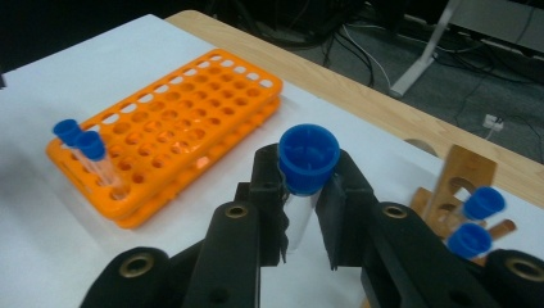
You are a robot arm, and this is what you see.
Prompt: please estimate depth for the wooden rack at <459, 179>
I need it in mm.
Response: About 216 millimeters.

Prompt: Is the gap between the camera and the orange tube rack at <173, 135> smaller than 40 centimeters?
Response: Yes.

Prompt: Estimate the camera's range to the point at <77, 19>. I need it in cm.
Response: About 87.5 centimeters.

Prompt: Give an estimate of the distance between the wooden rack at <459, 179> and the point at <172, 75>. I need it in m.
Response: About 0.327 meters.

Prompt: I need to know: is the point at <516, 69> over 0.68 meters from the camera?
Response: Yes.

